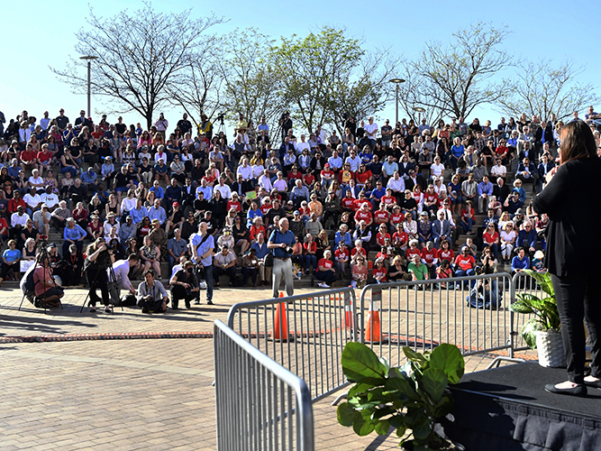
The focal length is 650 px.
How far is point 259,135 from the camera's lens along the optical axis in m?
30.3

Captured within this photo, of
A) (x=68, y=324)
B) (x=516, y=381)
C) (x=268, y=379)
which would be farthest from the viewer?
(x=68, y=324)

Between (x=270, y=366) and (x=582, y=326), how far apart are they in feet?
8.36

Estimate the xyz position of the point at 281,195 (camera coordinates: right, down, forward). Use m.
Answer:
(-0.65, -1.04, 22.54)

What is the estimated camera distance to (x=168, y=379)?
304 inches

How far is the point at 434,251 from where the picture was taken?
19.9 m

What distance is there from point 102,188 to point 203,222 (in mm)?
6300

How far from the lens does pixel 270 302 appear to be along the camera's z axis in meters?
5.55

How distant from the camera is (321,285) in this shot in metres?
19.3

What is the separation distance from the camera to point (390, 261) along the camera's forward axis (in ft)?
63.4

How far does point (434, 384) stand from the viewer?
14.2 feet

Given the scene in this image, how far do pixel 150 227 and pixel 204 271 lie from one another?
366 centimetres

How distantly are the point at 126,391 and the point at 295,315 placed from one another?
2.33m

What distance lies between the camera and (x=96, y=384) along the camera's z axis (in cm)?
742

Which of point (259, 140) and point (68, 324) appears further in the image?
point (259, 140)

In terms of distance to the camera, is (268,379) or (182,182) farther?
(182,182)

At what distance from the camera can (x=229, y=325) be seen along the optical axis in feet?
17.4

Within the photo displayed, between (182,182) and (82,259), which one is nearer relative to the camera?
(82,259)

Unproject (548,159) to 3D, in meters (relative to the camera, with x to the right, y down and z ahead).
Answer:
(8.97, -2.40, 23.68)

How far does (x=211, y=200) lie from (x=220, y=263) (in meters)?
3.22

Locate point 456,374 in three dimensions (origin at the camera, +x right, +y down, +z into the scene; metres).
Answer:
(1.05, 1.00, 4.39)

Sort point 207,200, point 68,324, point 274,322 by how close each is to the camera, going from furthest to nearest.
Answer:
point 207,200 → point 68,324 → point 274,322

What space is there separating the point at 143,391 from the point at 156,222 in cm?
1232
